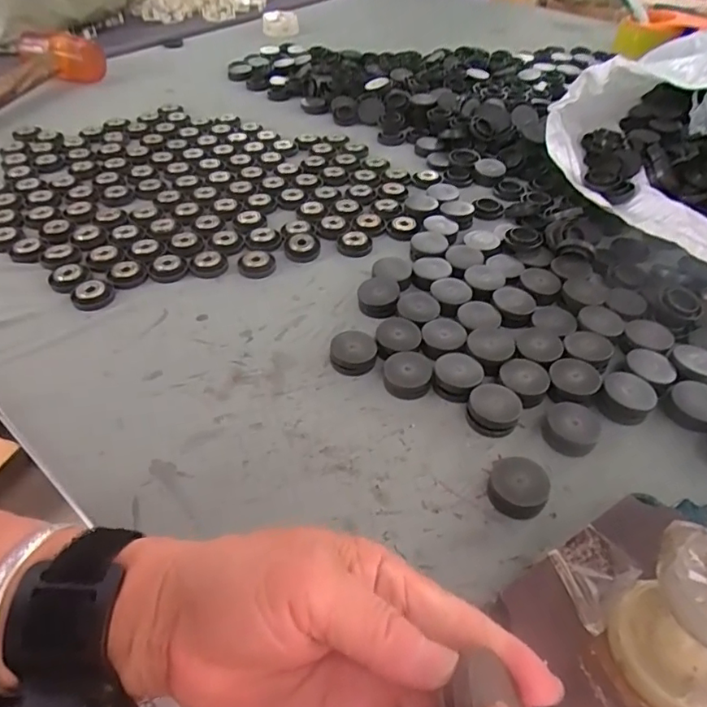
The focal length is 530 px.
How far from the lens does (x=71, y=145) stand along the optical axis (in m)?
0.620

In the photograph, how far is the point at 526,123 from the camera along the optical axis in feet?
1.972

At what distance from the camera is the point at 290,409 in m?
0.354

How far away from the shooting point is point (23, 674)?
0.606 feet

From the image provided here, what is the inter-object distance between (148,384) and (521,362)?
0.859 ft

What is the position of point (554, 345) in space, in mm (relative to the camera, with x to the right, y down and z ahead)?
(145, -6, 380)

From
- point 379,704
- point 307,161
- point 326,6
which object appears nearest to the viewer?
point 379,704

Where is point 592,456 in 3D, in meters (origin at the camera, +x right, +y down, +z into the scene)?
(0.147, 0.063, 0.325)

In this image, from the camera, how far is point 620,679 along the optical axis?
214 millimetres

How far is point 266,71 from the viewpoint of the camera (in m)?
0.798

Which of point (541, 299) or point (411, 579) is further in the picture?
point (541, 299)

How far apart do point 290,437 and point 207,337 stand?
117 mm

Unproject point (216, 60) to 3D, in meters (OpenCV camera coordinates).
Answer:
(-0.224, -0.480, 0.866)

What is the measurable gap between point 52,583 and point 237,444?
15.1 cm

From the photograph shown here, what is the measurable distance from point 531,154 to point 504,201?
9.1 centimetres

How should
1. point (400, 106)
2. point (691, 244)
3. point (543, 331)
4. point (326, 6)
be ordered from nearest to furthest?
point (543, 331), point (691, 244), point (400, 106), point (326, 6)

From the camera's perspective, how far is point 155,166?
1.938 ft

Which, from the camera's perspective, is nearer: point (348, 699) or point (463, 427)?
point (348, 699)

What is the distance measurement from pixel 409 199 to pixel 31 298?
356mm

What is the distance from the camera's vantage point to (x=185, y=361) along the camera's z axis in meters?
0.386

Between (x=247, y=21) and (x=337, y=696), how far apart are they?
1147 mm

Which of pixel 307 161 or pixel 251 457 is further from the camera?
pixel 307 161

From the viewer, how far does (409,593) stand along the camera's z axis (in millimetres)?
189
